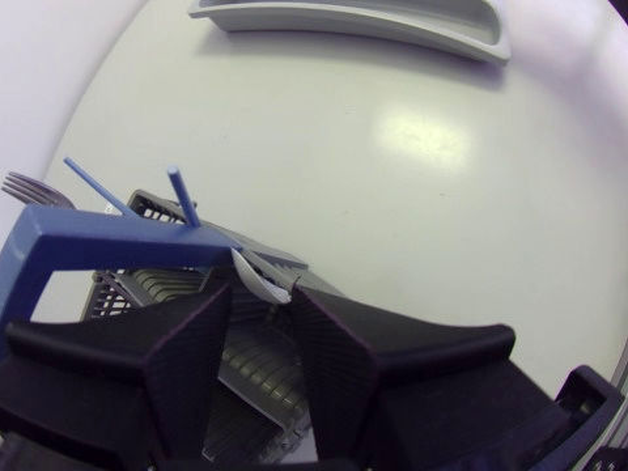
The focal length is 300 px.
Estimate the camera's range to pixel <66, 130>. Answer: 390 millimetres.
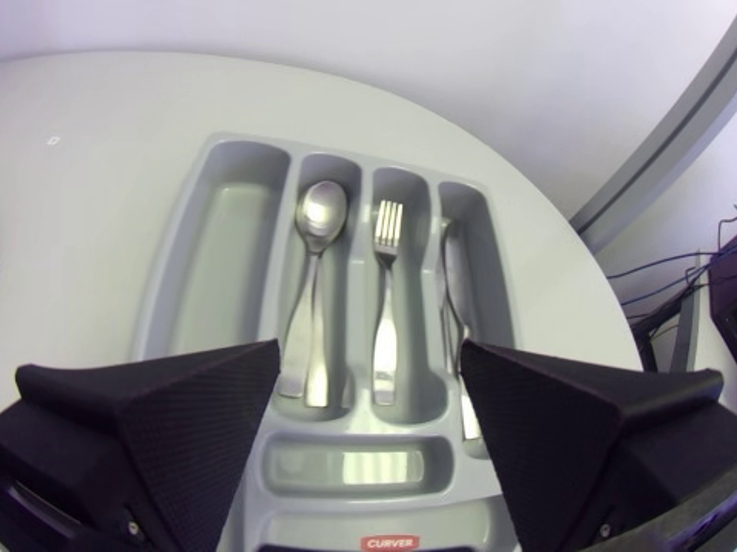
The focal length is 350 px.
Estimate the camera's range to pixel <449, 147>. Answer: 466 millimetres.
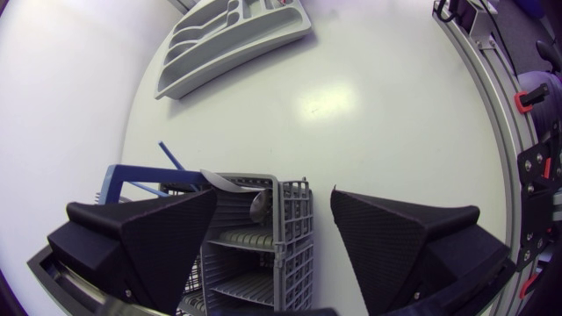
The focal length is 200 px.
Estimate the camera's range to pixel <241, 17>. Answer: 348 millimetres.
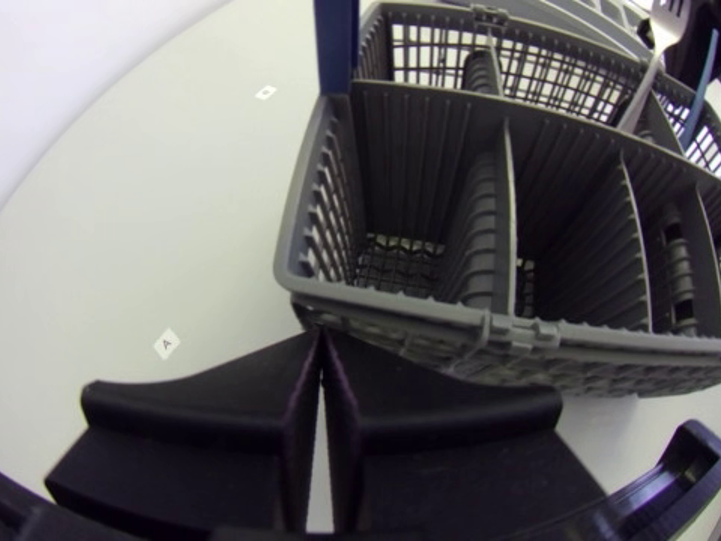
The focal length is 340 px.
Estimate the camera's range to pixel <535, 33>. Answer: 125 millimetres.
